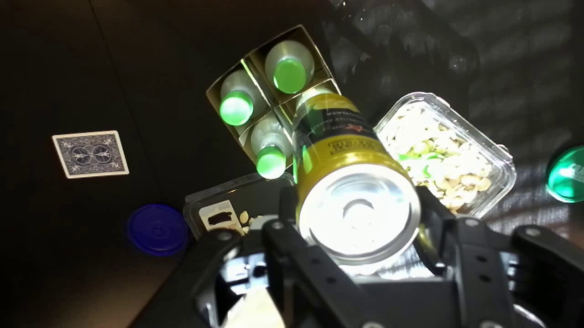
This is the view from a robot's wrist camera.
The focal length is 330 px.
Q1. With y measured upward from the image's bottom edge, is the y of the blue lid less than the y of the playing card at pixel 91,153?
A1. yes

Q2. Which way should the camera pan to push the blue lid out of the frame as quickly as possible: right or left?
A2. right

Q3. With y measured upward from the image's bottom edge, is the y of the playing card at pixel 91,153 greater than the y of the blue lid?
A3. yes

